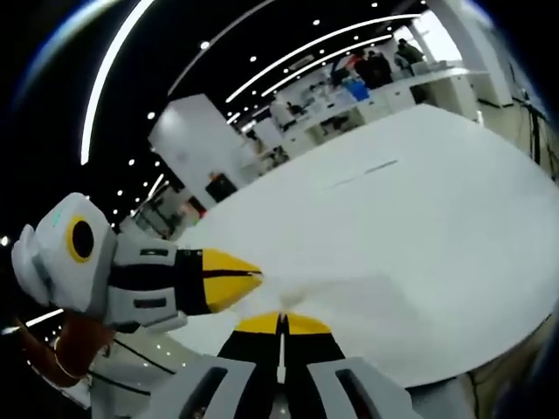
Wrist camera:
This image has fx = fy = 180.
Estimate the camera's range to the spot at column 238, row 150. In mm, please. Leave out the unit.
2761
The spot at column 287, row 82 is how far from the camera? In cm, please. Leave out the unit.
379.9
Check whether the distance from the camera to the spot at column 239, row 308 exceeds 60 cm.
No.
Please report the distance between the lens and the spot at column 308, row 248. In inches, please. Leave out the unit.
17.8
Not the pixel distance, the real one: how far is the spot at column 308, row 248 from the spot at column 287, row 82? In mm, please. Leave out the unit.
5045
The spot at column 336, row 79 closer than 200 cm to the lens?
No.
